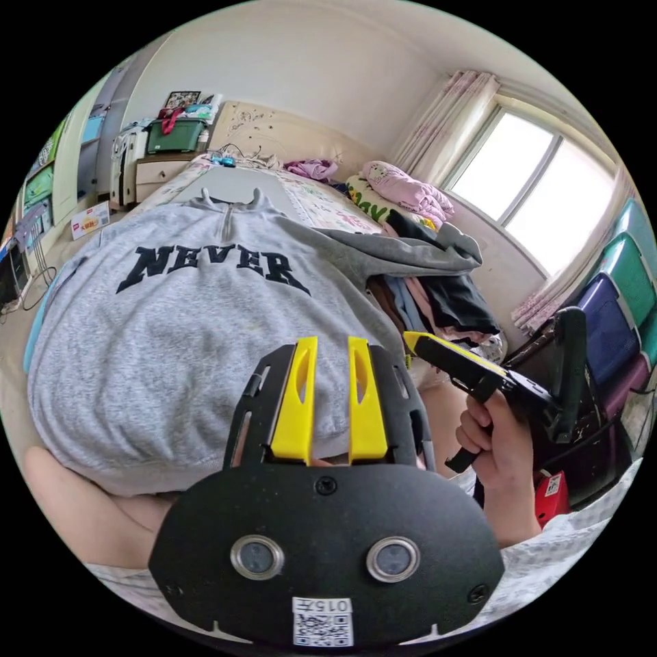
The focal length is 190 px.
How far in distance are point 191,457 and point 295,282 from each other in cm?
29.9

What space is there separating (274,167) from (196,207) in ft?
4.555

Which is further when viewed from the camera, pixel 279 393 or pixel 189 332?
pixel 189 332

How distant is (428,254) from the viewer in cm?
39.4

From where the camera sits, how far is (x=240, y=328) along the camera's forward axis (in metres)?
0.219

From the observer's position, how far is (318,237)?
446mm

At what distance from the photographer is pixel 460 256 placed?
0.376 meters

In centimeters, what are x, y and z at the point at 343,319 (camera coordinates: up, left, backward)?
(2.5, -2.1, -32.8)

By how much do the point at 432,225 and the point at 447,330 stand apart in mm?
1199

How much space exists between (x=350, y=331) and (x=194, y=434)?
257 millimetres

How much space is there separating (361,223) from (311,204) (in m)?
0.300

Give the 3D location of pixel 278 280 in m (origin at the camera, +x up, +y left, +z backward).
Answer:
(0.094, 0.093, -0.319)

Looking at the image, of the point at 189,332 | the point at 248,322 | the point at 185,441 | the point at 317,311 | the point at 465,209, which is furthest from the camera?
the point at 465,209

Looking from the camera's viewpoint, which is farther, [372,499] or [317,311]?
[317,311]

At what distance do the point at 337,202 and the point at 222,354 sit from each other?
1306mm

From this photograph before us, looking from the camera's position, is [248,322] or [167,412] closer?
[167,412]

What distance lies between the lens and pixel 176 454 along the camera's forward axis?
0.127 m

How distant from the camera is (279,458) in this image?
0.060 metres

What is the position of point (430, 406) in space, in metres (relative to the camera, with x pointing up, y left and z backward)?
(-0.155, -0.213, -0.360)

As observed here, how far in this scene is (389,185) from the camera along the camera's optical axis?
3.715ft

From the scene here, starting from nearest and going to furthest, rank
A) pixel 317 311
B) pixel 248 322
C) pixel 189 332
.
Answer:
1. pixel 189 332
2. pixel 248 322
3. pixel 317 311

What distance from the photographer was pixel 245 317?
23.5 cm

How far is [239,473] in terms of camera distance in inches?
1.83
